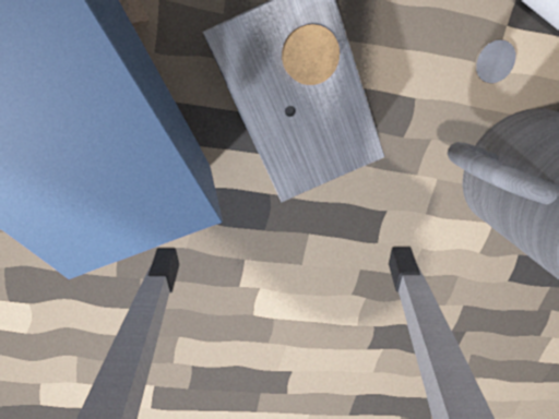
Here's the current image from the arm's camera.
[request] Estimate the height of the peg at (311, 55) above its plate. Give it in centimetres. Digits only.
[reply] 0.7
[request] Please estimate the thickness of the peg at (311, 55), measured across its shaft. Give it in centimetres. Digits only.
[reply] 2.4
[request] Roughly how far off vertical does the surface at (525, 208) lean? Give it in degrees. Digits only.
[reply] 0
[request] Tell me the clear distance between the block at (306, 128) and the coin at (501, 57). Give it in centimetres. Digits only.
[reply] 6.6
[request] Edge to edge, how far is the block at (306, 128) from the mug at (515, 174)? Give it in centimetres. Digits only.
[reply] 3.0
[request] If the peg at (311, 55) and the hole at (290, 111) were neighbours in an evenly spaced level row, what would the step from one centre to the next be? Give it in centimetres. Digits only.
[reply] 2.5
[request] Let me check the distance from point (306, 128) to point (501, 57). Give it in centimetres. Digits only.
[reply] 11.4
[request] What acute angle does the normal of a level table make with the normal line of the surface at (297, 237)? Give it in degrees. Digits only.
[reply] 0
